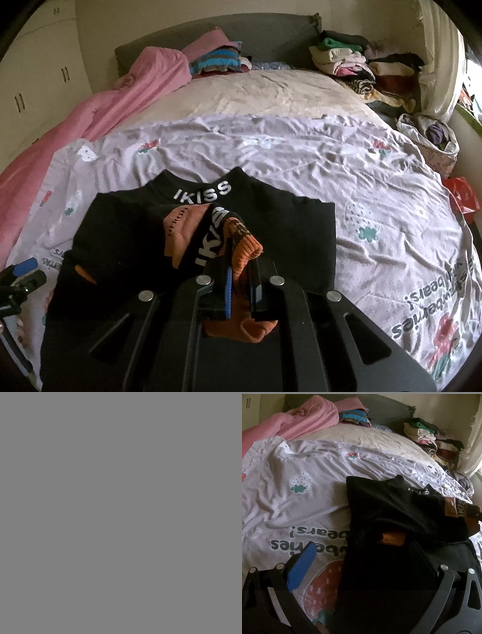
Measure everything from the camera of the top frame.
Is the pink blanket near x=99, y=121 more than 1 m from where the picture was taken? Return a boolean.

False

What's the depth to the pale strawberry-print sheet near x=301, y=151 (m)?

0.344 m.

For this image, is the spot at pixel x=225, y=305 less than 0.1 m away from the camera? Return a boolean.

True

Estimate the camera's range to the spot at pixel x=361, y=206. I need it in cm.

24.2 cm.

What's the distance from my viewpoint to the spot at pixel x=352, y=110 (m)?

0.537 m.

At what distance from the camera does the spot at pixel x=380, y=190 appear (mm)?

259 mm.

